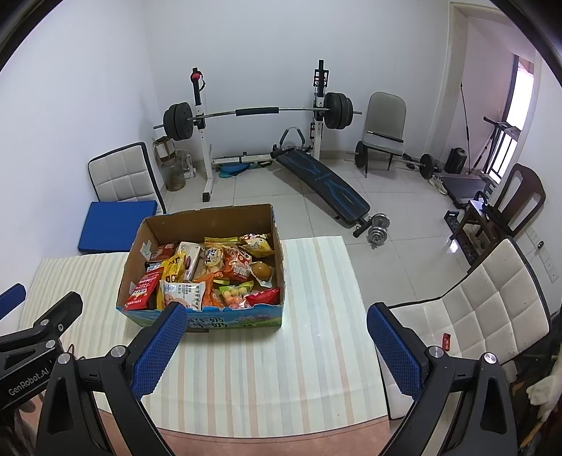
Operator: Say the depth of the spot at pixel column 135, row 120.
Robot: 1131 millimetres
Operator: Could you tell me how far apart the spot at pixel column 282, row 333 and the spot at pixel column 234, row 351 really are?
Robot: 101 millimetres
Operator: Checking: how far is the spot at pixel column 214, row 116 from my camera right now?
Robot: 1402 millimetres
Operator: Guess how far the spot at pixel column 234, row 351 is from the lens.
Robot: 372 millimetres
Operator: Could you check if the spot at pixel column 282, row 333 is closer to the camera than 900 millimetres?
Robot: Yes
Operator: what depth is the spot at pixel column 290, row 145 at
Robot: 1853 millimetres
